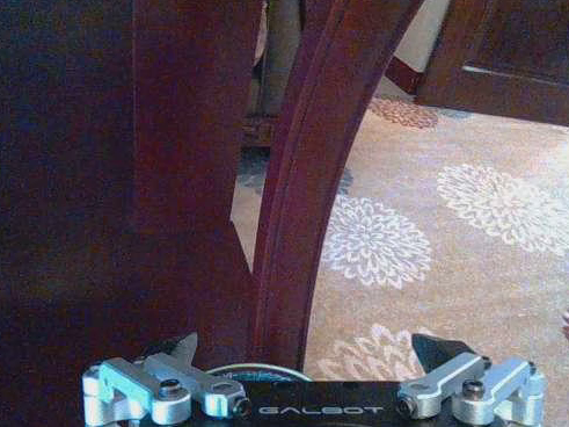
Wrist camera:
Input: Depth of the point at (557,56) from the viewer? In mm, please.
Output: roughly 1839 millimetres
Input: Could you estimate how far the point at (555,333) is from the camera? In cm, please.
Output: roughly 93.4 centimetres
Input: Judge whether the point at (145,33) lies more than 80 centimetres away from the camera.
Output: no
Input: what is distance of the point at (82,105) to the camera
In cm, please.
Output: roughly 65.9 centimetres
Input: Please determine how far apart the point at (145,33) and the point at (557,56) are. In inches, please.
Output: roughly 70.9 inches
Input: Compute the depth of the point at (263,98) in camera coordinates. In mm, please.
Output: roughly 1077 millimetres
